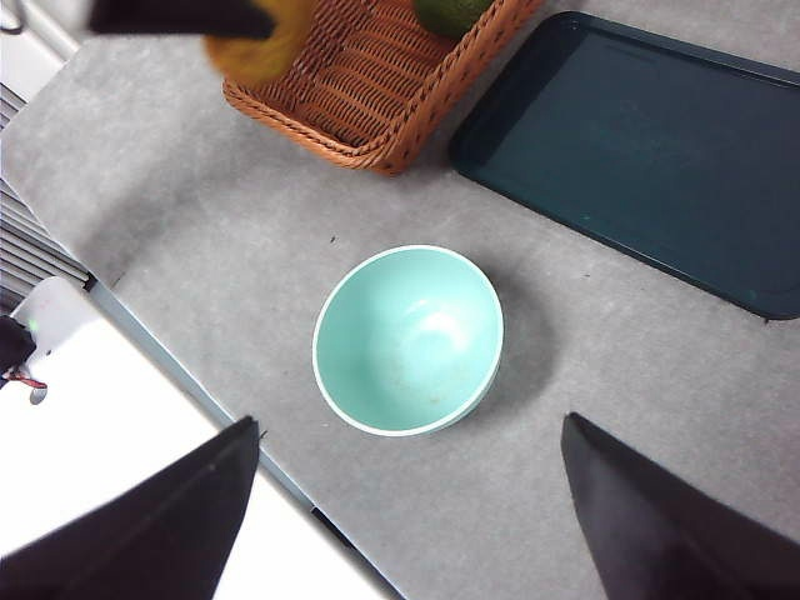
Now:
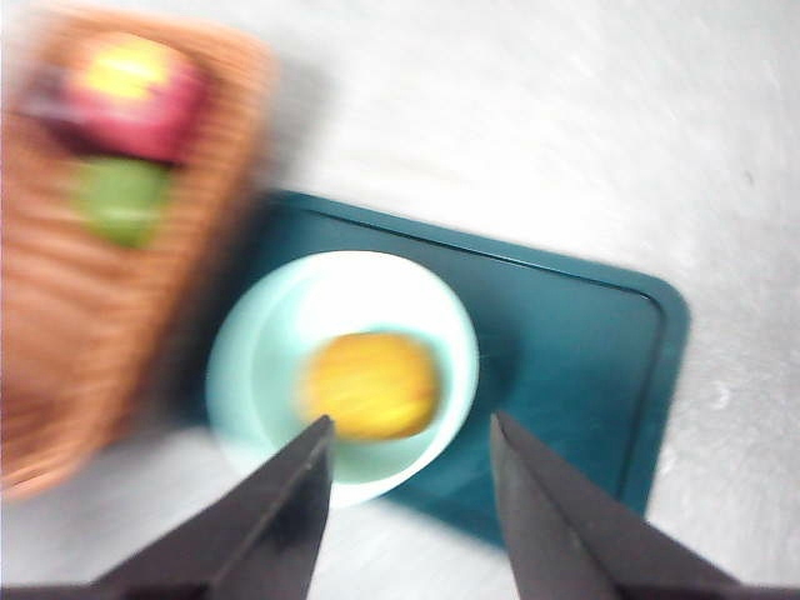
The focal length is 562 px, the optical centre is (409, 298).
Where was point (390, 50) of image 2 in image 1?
out of view
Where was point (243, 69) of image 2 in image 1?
out of view
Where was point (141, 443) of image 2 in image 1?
[419, 177]
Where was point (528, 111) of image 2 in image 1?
out of view
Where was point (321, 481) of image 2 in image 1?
on the gripper
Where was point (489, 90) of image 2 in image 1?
out of view
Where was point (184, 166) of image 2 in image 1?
out of view
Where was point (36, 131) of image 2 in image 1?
out of view
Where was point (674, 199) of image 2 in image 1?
out of view
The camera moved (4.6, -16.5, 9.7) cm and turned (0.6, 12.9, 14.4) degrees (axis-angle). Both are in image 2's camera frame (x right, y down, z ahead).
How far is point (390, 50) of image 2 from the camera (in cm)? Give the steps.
Same point in image 1: out of view, so can't triangulate
Depth ~ 39.9 cm
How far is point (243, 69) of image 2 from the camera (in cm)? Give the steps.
Same point in image 1: out of view, so can't triangulate
Depth ~ 32.9 cm
